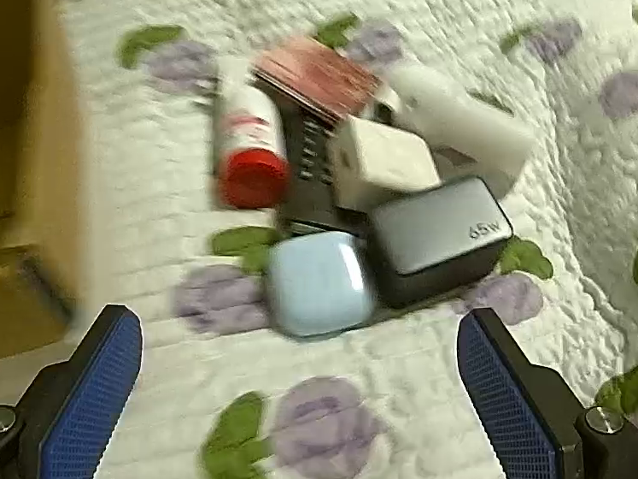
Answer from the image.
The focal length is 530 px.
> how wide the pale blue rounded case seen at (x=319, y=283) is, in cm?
It's about 4.8 centimeters across.
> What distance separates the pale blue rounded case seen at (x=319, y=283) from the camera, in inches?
9.5 inches or so.
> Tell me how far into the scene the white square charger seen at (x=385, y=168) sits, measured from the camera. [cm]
Estimated at 26.4 centimeters.
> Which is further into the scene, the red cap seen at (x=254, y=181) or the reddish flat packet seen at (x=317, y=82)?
It's the reddish flat packet.
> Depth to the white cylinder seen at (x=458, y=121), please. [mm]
The white cylinder seen at (x=458, y=121) sits about 293 millimeters away.
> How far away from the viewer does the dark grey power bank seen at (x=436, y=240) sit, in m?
About 0.237 meters.
